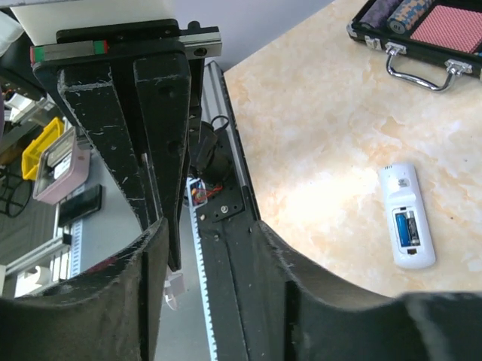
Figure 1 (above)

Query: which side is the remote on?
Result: right
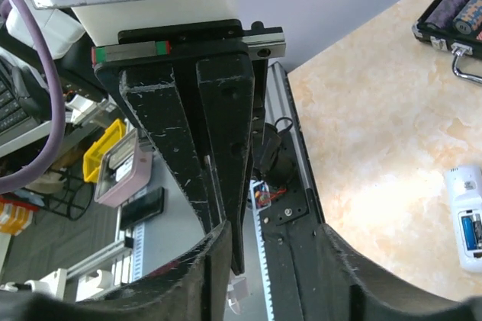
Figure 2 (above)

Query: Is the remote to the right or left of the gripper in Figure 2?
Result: right
